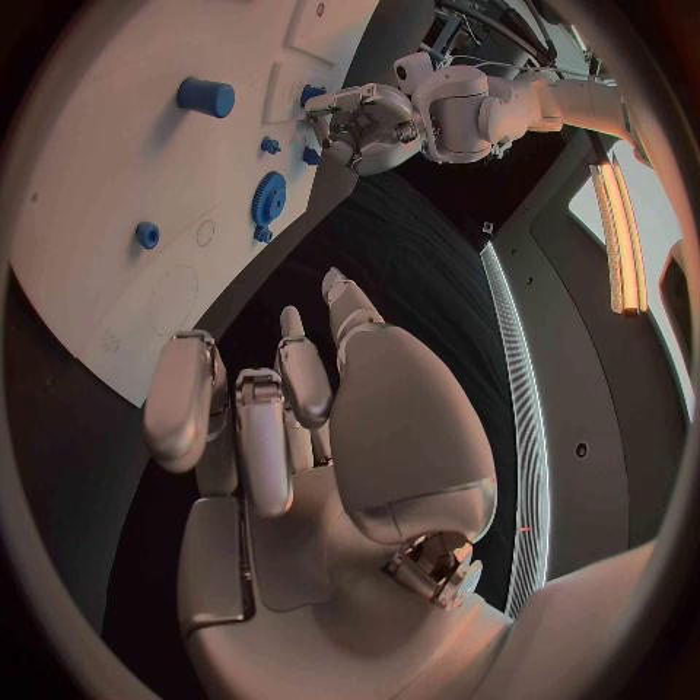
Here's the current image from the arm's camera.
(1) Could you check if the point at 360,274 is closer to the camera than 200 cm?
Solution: yes
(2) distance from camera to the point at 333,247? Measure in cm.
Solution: 99.3 cm
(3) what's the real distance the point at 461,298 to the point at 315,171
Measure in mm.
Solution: 1456 mm
